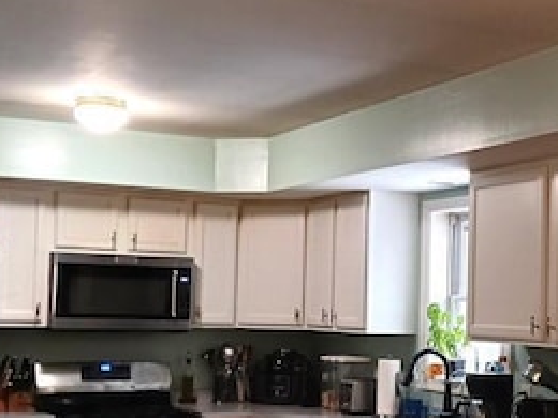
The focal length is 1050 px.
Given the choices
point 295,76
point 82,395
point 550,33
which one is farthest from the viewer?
point 82,395

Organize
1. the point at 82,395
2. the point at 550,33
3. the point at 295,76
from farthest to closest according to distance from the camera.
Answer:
1. the point at 82,395
2. the point at 295,76
3. the point at 550,33

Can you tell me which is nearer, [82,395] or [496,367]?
[496,367]

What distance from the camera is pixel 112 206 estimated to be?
234 inches

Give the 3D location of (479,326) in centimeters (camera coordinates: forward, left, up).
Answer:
(431, -84, -49)

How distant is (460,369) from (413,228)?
2.74 ft

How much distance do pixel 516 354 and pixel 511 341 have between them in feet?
1.89

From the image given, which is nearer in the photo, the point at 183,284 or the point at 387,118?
the point at 387,118

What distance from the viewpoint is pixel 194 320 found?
19.8 ft

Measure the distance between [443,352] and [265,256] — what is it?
4.47 feet

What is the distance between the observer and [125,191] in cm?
592

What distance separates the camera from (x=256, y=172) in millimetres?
5698

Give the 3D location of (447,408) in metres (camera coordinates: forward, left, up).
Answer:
(5.03, -0.82, -0.97)

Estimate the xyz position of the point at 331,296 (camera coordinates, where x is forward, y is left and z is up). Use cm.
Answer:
(574, -29, -48)

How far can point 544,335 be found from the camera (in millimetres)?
3901

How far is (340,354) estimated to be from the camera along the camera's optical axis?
6.22 m

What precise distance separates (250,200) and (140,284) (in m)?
0.82

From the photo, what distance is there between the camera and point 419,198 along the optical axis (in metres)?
5.59

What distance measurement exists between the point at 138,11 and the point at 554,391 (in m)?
2.33

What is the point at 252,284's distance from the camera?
6.14m

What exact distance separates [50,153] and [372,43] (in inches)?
92.8

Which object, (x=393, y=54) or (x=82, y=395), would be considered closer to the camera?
(x=393, y=54)

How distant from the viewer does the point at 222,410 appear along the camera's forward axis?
5791mm
